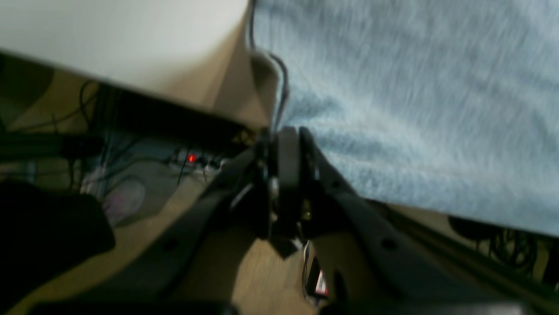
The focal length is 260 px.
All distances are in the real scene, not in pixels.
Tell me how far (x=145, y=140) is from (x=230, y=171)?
0.952m

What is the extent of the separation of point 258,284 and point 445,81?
1.040 m

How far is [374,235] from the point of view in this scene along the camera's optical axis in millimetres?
65

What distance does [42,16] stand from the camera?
7.58 inches

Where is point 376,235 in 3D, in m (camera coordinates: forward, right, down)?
(0.065, 0.024, 0.019)

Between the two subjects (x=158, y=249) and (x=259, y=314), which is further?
(x=259, y=314)

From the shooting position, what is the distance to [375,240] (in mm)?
64

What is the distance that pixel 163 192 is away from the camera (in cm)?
99.8

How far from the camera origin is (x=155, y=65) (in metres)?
0.198

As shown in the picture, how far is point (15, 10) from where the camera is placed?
0.628ft

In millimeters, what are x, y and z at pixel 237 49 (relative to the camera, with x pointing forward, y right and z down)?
(201, -32, -82)

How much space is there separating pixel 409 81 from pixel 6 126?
129.2cm

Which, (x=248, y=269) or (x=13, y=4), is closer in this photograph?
(x=13, y=4)

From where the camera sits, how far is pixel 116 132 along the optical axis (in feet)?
3.003

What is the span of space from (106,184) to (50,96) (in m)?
0.361

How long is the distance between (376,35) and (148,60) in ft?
0.556

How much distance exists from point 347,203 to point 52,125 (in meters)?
1.182

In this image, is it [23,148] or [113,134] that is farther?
[113,134]

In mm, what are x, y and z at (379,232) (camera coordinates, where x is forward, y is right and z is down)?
(66, 25, 19)

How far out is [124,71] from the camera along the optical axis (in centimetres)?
19.7

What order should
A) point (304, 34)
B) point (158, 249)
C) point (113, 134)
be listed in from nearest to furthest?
point (158, 249)
point (304, 34)
point (113, 134)

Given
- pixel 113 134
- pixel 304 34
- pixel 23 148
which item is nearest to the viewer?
pixel 304 34

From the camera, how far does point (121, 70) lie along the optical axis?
197 millimetres
